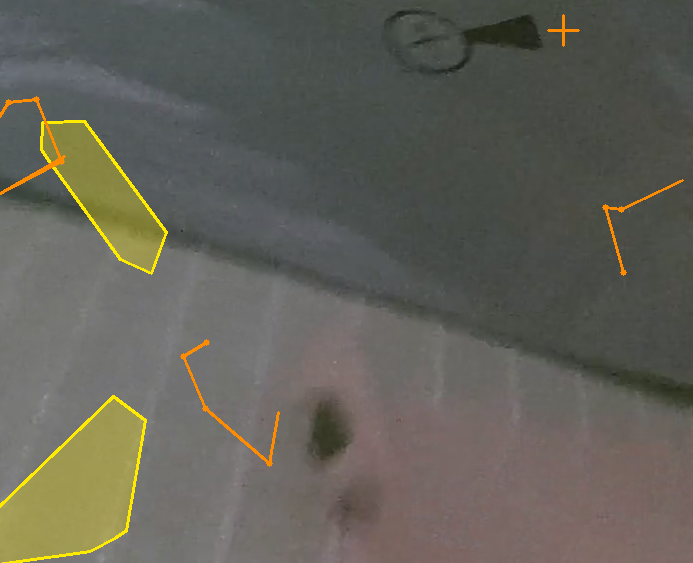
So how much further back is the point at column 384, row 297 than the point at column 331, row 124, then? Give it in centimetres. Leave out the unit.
6.5
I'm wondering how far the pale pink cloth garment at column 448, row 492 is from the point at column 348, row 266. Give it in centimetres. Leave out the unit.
10.7
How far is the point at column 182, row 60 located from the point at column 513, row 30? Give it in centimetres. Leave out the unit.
11.5
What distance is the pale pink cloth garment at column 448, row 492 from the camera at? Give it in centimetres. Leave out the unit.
25.5
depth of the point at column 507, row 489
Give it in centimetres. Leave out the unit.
26.4
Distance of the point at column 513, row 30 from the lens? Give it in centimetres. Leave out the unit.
20.9
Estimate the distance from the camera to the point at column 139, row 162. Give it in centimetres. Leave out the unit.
28.1
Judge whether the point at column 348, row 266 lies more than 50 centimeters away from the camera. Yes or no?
no
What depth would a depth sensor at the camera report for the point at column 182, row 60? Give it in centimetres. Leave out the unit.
24.1
